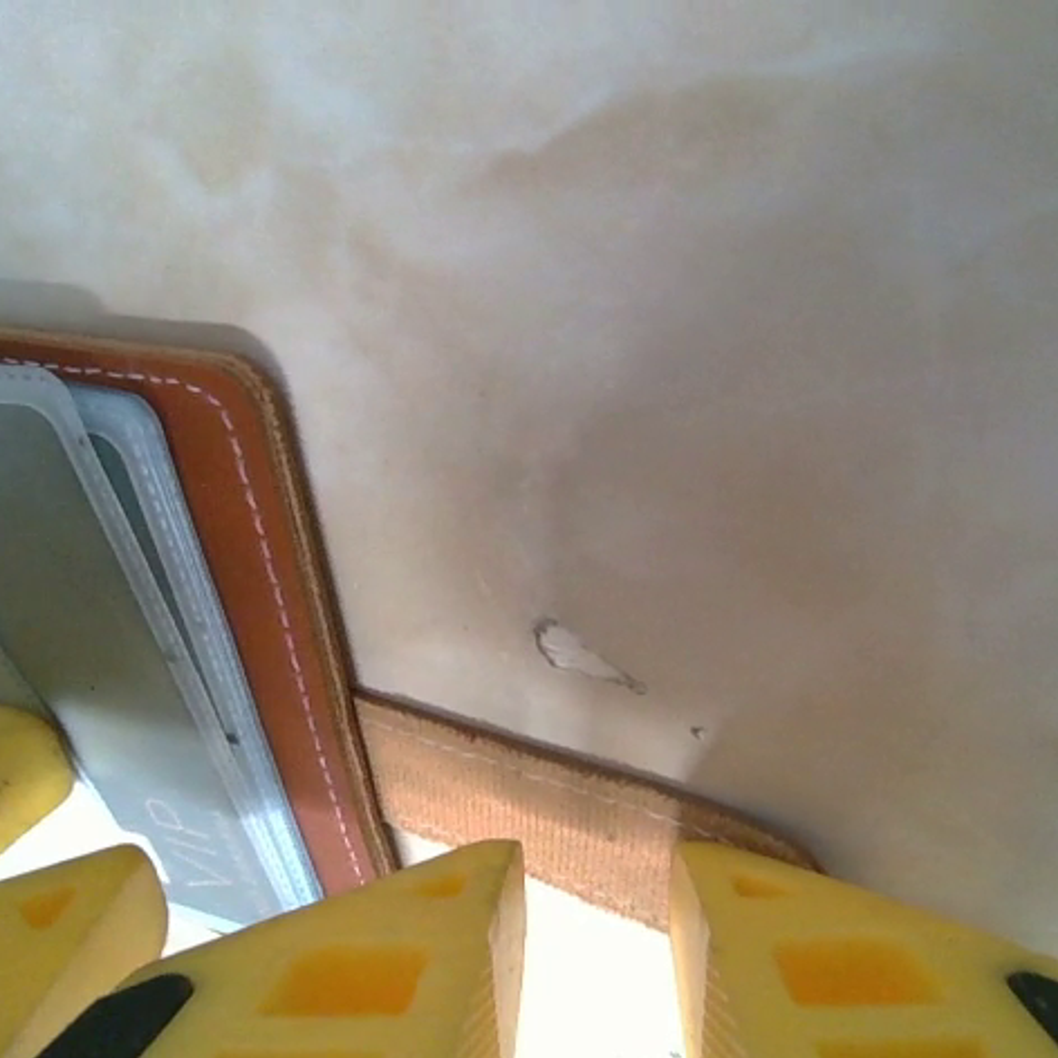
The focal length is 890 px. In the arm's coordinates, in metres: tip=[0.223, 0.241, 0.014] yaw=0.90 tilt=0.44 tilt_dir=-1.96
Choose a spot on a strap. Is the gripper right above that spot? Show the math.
Strap: at (530, 808)
Going straight down, the gripper lands at: (623, 839)
Error right in the picture ≈ -0.011 m
Error up in the picture ≈ 0.000 m
Picture right, in the arm's axes = (cos(yaw), sin(yaw)) = (cos(0.90), sin(0.90)) = (0.622, 0.783)
Picture up, in the arm's axes = (-sin(yaw), cos(yaw)) = (-0.783, 0.622)
Move = error right * picture right + error up * picture up = -0.011 * (0.622, 0.783) + 0.000 * (-0.783, 0.622) = (-0.007, -0.009) m
New position = tip + move = (0.223, 0.241) + (-0.007, -0.009) = (0.216, 0.232) m
Distance to move = sqrt((-0.007)^2 + (-0.009)^2) = 0.011 m
Lined up (within 0.02 m)? 0.011 < 0.02, so yes
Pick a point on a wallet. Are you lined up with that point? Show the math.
Wallet: at (294, 651)
Going straight down, the gripper lands at: (623, 839)
Error right in the picture ≈ -0.037 m
Error up in the picture ≈ 0.018 m
Picture right, in the arm's axes = (cos(yaw), sin(yaw)) = (cos(0.90), sin(0.90)) = (0.622, 0.783)
Picture up, in the arm's axes = (-sin(yaw), cos(yaw)) = (-0.783, 0.622)
Move = error right * picture right + error up * picture up = -0.037 * (0.622, 0.783) + 0.018 * (-0.783, 0.622) = (-0.037, -0.018) m
New position = tip + move = (0.223, 0.241) + (-0.037, -0.018) = (0.186, 0.223) m
Distance to move = sqrt((-0.037)^2 + (-0.018)^2) = 0.041 m
Lined up (within 0.02 m)? 0.041 >= 0.02, so no
